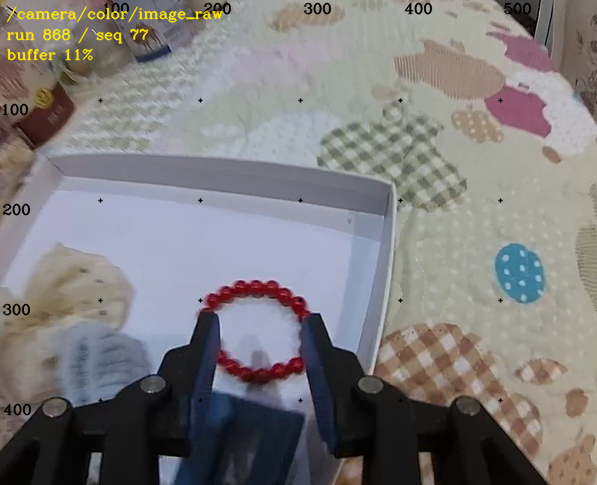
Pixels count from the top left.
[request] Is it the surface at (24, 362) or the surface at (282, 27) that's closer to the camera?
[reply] The surface at (24, 362)
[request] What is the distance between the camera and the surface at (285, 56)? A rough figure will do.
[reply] 34 cm
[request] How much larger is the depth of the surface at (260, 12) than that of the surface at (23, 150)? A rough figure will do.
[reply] 14 cm
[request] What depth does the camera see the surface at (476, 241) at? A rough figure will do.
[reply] 19 cm
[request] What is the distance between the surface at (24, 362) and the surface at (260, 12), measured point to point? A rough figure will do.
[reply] 55 cm
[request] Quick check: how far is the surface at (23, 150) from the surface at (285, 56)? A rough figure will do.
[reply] 35 cm
